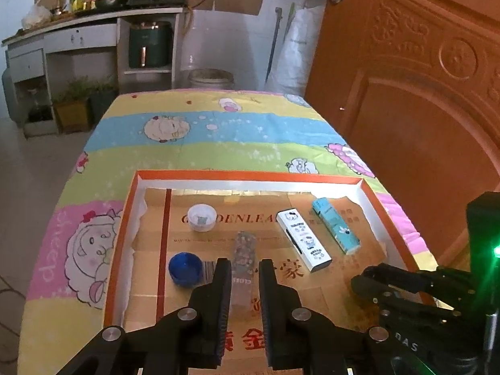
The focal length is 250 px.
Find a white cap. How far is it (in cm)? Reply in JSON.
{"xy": [202, 217], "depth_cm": 25.6}
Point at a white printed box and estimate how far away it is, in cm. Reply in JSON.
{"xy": [303, 234], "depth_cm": 25.8}
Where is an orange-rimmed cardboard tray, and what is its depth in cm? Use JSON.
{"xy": [251, 176], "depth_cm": 29.7}
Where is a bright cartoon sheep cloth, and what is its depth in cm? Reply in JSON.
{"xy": [211, 131], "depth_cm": 41.9}
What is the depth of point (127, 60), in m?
1.183
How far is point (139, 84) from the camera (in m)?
1.295
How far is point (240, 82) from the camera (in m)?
1.770
